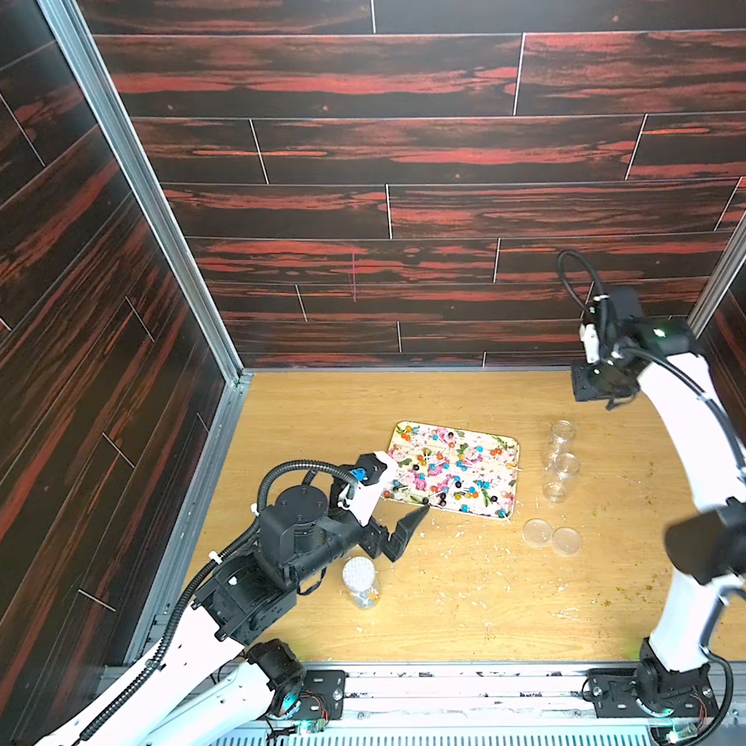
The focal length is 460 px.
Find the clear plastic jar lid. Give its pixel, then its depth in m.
(537, 531), 0.934 m
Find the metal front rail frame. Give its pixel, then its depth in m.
(469, 705), 0.744 m
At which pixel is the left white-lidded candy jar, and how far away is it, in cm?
(359, 574), 76.3 cm
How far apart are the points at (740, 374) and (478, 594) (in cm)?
71.6
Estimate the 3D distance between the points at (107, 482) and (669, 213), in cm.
116.1
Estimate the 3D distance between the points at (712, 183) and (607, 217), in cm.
19.6
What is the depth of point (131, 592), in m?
0.847
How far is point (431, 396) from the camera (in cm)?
116.8
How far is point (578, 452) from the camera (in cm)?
105.0
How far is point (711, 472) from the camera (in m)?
0.491
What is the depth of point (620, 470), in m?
1.022
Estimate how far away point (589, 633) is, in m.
0.818
